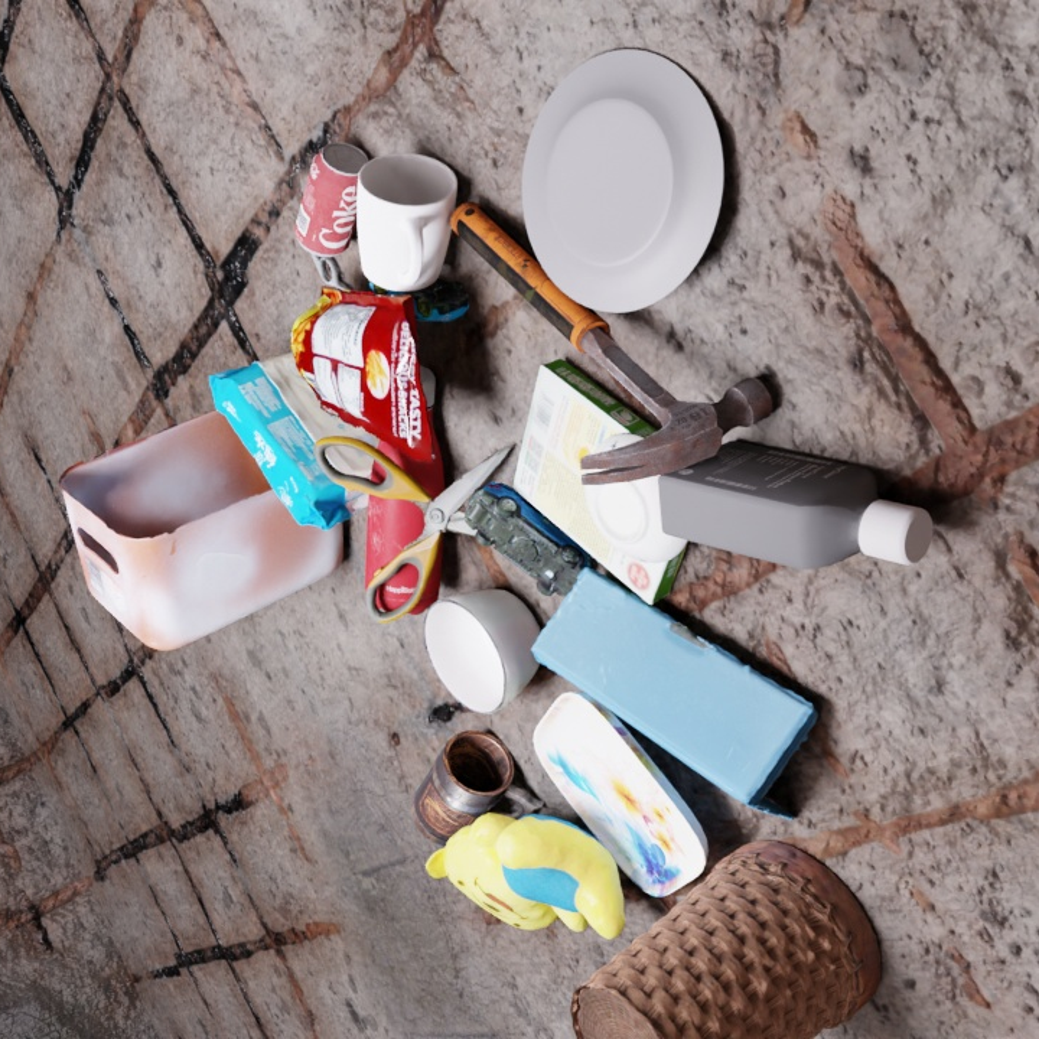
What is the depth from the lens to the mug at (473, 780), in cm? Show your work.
Edge pixels: (415, 821), (513, 756)
Actual size parallel to the image plane ≈ 12.0 cm
Size in pixels = √((513 - 415)² + (821 - 756)²) = 118 px
Focal length ≈ 1320 px
Distance = focal length · actual size / size in pixels = 1320 · 12.0 / 118 = 134.2 cm
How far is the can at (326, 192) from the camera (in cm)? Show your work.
Edge pixels: (340, 142), (319, 255)
Actual size parallel to the image plane ≈ 10.4 cm
Size in pixels = √((340 - 319)² + (255 - 142)²) = 115 px
Distance = focal length · actual size / size in pixels = 1320 · 10.4 / 115 = 119.4 cm
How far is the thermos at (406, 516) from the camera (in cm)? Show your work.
Edge pixels: (423, 367), (418, 612)
Actual size parallel to the image plane ≈ 23.1 cm
Size in pixels = √((423 - 418)² + (612 - 367)²) = 245 px
Distance = focal length · actual size / size in pixels = 1320 · 23.1 / 245 = 124.5 cm
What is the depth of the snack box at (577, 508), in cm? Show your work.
Edge pixels: (529, 409), (686, 550)
Actual size parallel to the image plane ≈ 16.9 cm
Size in pixels = √((686 - 529)² + (550 - 409)²) = 211 px
Distance = focal length · actual size / size in pixels = 1320 · 16.9 / 211 = 105.7 cm
